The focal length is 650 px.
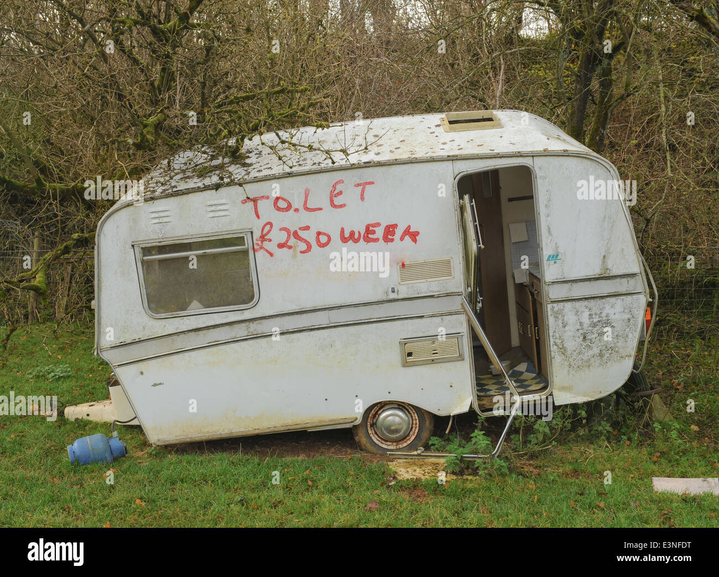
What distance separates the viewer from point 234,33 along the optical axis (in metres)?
8.60

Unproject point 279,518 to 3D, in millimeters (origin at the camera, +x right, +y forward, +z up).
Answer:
(-618, 4961, -1766)

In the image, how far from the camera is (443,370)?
5977mm

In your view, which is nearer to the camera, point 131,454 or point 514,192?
point 131,454

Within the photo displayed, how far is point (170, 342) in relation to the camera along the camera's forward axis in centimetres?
607

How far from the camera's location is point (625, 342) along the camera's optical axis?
5883 millimetres

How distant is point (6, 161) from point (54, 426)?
4252 millimetres

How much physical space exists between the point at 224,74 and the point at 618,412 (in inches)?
247

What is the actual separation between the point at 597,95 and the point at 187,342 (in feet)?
21.6

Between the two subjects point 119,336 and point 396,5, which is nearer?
point 119,336

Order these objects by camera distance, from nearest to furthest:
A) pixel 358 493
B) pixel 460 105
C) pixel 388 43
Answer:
pixel 358 493 < pixel 460 105 < pixel 388 43

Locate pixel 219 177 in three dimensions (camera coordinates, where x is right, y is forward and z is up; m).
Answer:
(-1.30, 6.00, 1.04)

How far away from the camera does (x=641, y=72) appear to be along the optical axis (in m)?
7.78

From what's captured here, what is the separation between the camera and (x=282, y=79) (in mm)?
8203

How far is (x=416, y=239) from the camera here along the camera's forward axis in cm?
591

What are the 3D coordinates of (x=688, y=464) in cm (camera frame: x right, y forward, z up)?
(285, 560, -153)

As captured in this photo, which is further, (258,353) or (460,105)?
(460,105)

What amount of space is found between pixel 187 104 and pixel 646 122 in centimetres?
731

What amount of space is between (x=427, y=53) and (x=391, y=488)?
7.67 metres

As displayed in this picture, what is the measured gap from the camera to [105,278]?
6086 mm

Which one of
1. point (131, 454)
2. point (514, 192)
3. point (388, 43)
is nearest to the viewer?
point (131, 454)

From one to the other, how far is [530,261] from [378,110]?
417cm

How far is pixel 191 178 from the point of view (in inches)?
242
